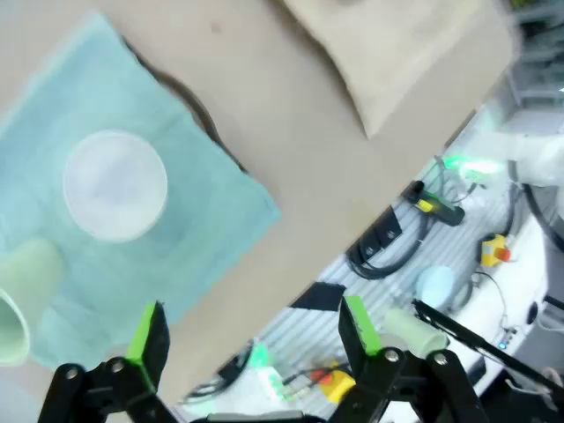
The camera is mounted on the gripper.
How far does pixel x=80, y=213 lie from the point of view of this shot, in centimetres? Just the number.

30.2

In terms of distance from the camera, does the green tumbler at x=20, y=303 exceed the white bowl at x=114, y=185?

Nope

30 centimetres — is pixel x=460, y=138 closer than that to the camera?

Nope

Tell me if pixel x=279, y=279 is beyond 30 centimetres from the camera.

Yep

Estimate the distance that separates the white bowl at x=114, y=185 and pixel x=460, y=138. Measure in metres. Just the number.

0.743

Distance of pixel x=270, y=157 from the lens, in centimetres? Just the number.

40.4

